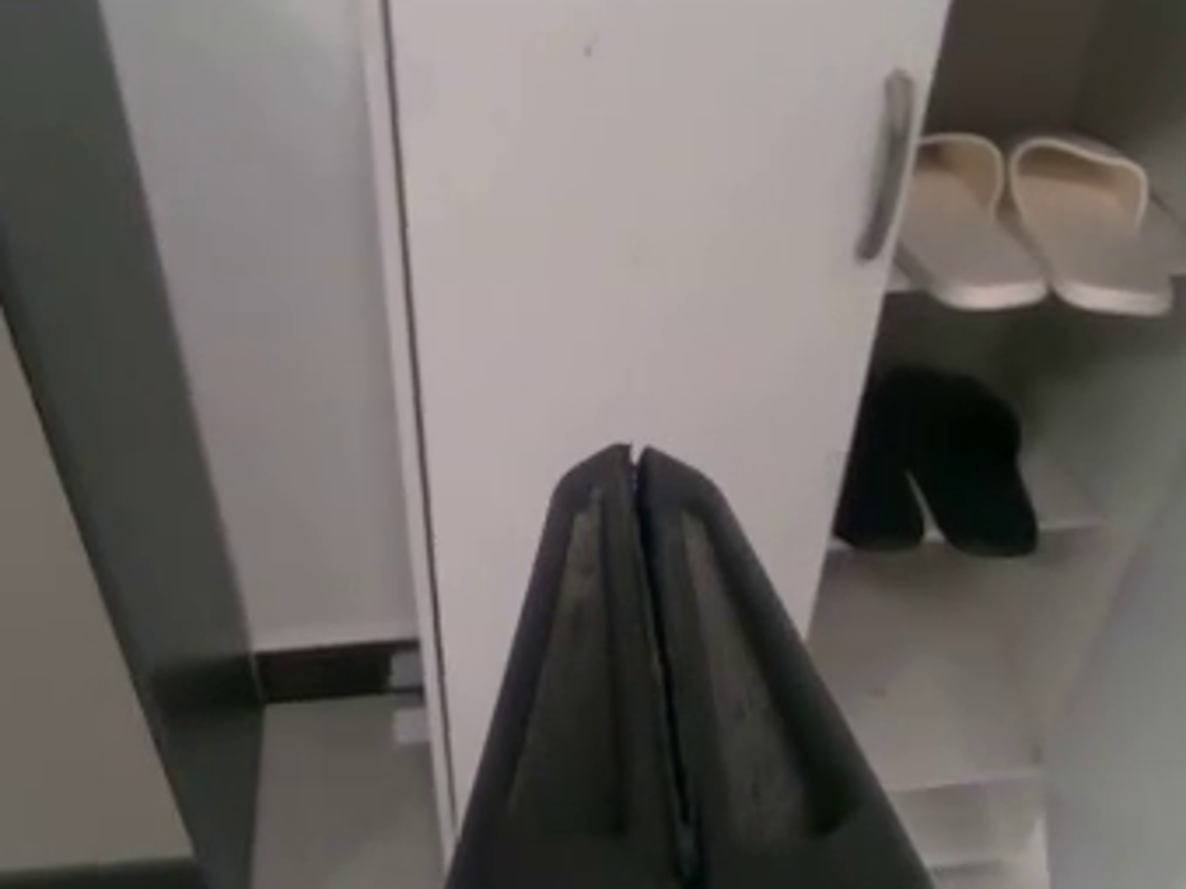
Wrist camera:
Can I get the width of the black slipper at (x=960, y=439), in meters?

0.083 metres.

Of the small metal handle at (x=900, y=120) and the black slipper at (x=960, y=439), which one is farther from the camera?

The black slipper.

